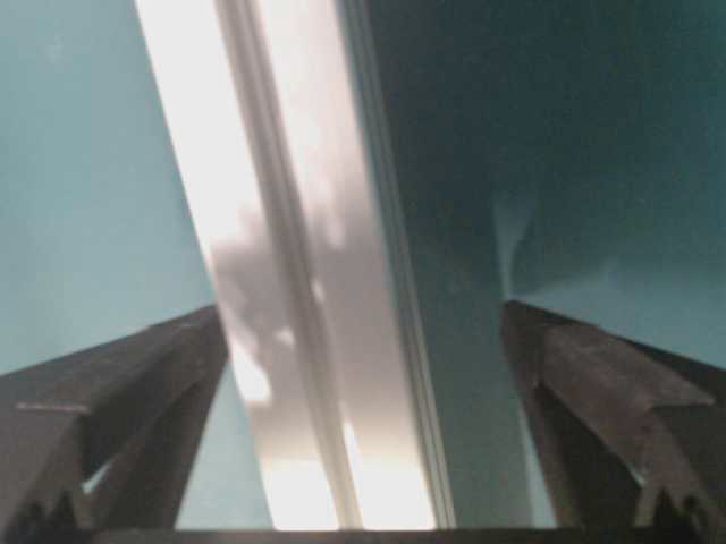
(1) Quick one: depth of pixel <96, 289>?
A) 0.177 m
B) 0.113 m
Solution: A) 0.177 m
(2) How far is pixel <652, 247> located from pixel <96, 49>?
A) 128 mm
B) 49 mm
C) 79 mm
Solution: A) 128 mm
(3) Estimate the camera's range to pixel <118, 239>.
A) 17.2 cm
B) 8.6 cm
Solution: A) 17.2 cm
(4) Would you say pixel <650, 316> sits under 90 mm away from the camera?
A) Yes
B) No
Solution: B) No
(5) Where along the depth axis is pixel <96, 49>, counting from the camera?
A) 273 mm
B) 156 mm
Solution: B) 156 mm
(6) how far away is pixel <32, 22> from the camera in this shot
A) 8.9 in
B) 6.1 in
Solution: B) 6.1 in
